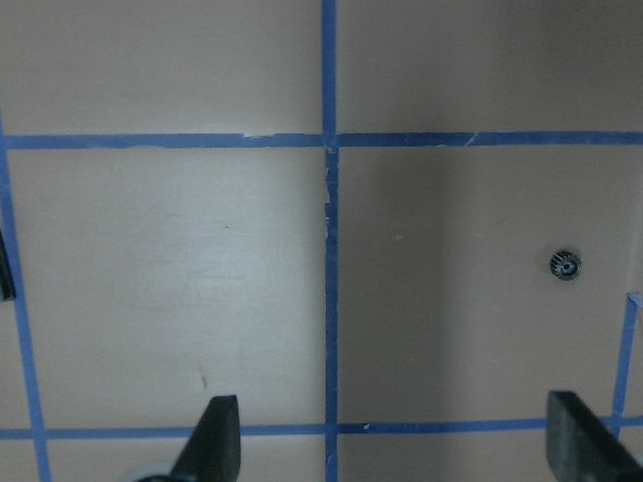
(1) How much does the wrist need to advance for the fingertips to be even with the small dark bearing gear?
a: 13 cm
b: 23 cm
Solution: b
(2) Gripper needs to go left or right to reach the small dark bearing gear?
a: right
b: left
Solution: a
